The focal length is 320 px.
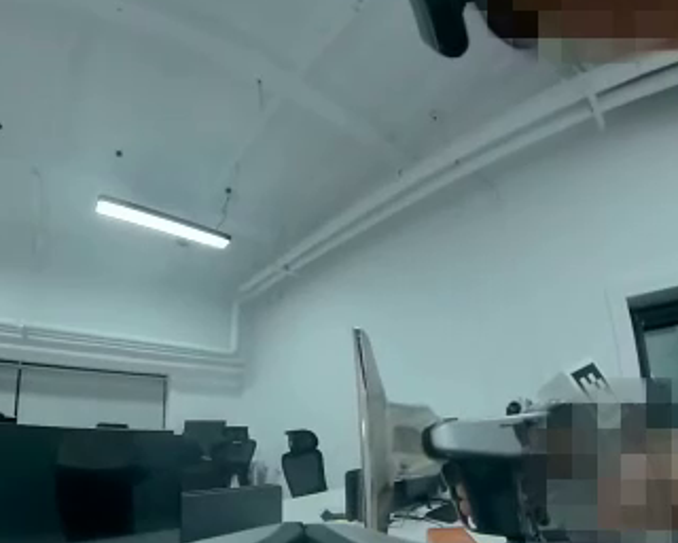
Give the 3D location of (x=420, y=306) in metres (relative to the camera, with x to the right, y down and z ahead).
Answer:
(0.668, 0.268, 2.618)

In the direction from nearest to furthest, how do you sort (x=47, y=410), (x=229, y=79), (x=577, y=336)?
(x=577, y=336) < (x=229, y=79) < (x=47, y=410)

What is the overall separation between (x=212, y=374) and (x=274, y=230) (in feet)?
6.97

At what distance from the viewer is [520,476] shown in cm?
20.0

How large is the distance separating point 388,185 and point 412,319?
1.08 meters

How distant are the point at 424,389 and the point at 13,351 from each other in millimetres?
4109

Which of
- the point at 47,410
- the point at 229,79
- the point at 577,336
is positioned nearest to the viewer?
the point at 577,336

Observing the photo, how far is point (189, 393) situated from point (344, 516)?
327.7 cm

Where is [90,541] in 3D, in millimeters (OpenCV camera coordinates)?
(-582, 586, 427)

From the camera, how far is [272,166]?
2997 mm

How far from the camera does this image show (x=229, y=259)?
4.24 metres

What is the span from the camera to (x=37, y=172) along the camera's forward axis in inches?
91.43

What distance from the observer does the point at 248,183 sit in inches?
124.08

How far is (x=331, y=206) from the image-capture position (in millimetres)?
3567

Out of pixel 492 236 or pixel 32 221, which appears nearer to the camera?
pixel 492 236

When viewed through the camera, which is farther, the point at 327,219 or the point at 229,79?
the point at 327,219

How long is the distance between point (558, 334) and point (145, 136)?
336.7 cm

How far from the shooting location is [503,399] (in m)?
1.91

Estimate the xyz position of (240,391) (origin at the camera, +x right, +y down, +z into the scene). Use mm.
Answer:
(-1414, 1673, 4201)

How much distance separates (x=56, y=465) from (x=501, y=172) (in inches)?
117.08

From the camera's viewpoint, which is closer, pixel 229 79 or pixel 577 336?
pixel 577 336

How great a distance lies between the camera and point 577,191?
6.562 feet

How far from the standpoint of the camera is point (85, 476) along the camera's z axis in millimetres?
490
